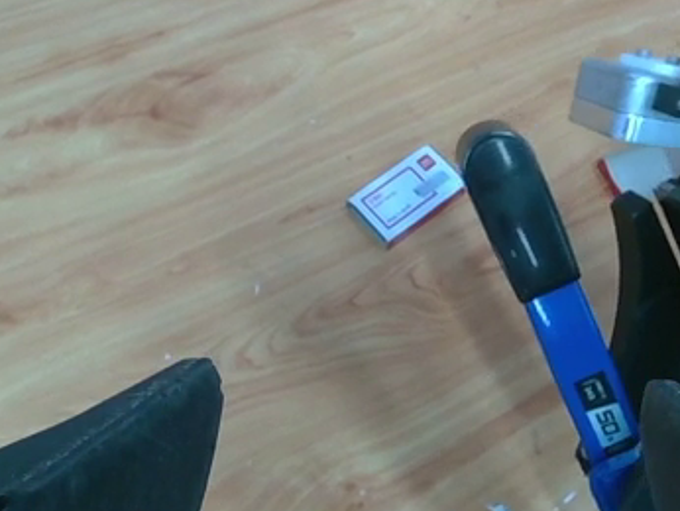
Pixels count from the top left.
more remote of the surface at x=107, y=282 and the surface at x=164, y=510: The surface at x=107, y=282.
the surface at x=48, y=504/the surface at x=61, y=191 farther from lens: The surface at x=61, y=191.
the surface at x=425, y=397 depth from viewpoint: 444 mm.
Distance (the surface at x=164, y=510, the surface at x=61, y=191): 398 mm.
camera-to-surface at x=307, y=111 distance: 526 mm.
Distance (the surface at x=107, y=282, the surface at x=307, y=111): 172 mm.
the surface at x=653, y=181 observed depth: 512 mm.
